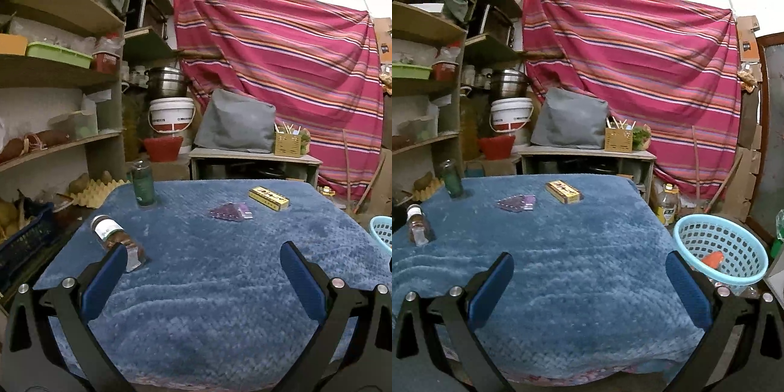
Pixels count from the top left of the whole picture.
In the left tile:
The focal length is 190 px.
- depth from camera for the brown jar at (117, 237)
In centimetres, please. Round it. Number only.
= 30
- Need the camera-distance difference: the purple wrapper at (231, 211) minus the blue-blanketed table at (202, 271). In centimetres, please. Round it. Number only.
= 17
- Checking: how far is the point at (118, 150) from my camera right now in centimetres? Round it. Number only.
= 88
- How much farther away does the green bottle at (143, 187) sit than the point at (259, 265) in centimetres? Round it. Number only.
= 18
- Which has the larger depth value, the yellow carton at (268, 197) or the point at (192, 254)?
= yellow carton at (268, 197)
- Estimate the camera's range to the point at (321, 150). In centimetres, please. Round it. Number only.
= 122
